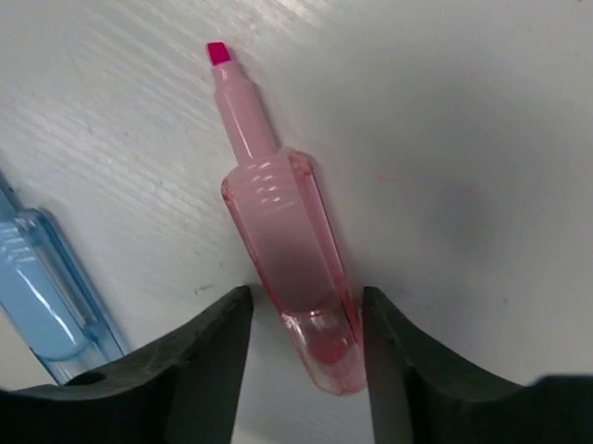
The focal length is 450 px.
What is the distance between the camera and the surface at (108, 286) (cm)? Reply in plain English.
The z-distance from the camera to the surface at (108, 286) is 15.2cm.
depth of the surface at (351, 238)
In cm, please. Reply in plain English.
The depth of the surface at (351, 238) is 14.0cm.
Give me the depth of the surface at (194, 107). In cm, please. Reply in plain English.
In camera coordinates, the surface at (194, 107) has a depth of 13.0cm.
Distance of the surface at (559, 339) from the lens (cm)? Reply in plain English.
From where the picture was taken, the surface at (559, 339) is about 14.7cm away.
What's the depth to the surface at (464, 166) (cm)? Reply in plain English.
The surface at (464, 166) has a depth from the camera of 13.0cm.
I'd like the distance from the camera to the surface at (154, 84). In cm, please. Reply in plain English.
In this image, the depth of the surface at (154, 84) is roughly 12.9cm.
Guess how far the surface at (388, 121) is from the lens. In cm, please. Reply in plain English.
The depth at the surface at (388, 121) is 12.7cm.
